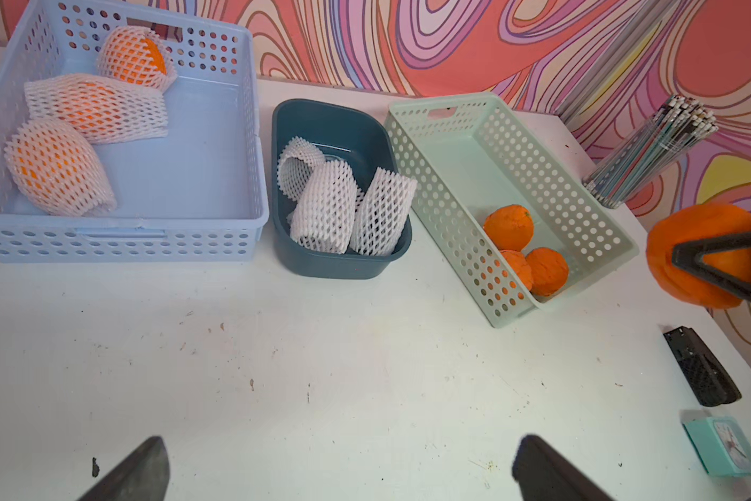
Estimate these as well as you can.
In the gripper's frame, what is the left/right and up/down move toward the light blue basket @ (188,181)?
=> 19.1 centimetres to the left / 3.7 centimetres down
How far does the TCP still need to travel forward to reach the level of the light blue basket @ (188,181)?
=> 37.5 centimetres
